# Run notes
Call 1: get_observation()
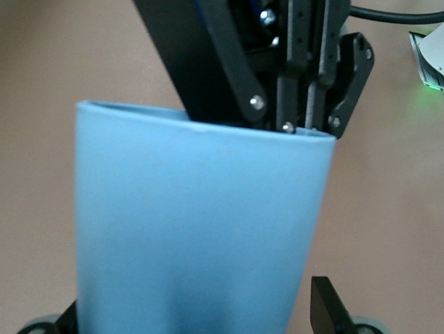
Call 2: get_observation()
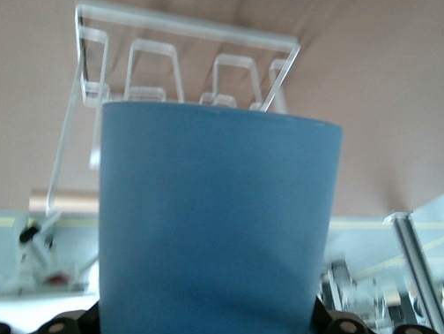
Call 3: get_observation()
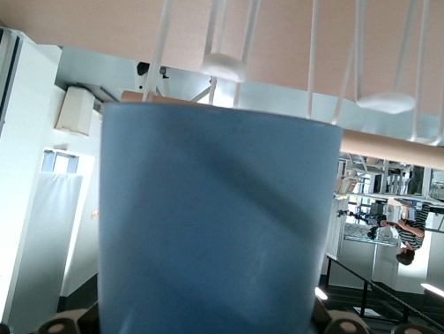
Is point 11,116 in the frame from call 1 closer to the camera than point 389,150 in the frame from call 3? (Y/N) N
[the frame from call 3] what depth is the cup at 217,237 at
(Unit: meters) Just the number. 0.084
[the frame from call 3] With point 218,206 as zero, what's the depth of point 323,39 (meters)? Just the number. 0.341
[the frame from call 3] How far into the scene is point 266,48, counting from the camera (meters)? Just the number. 0.473
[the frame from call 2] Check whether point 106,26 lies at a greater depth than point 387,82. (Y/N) N
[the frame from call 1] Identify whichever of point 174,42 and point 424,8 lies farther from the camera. point 424,8
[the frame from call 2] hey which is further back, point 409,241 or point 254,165 point 409,241
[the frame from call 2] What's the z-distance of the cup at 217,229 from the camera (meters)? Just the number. 0.087
